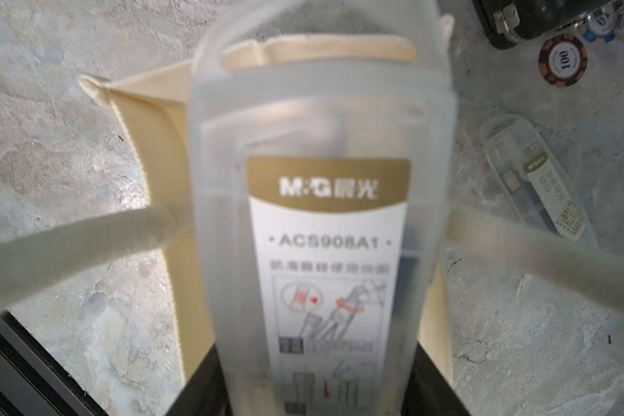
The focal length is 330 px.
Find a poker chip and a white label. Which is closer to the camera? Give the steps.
Poker chip: at (563, 56), depth ≈ 27.3 cm
White label: at (326, 256), depth ≈ 5.7 cm
Comparison: 5.7 < 27.3
Closer to the camera: white label
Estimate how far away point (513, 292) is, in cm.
28.4
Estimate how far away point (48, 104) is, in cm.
24.9
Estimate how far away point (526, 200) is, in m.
0.267
